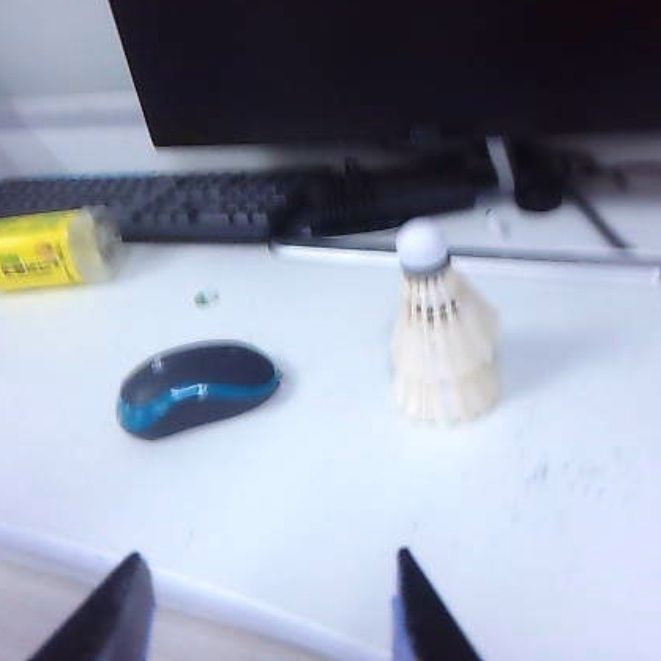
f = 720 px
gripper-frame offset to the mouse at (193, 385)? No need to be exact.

0.08 meters to the left / 0.19 meters down / 0.26 meters forward.

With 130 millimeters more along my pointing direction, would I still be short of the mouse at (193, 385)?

Yes.

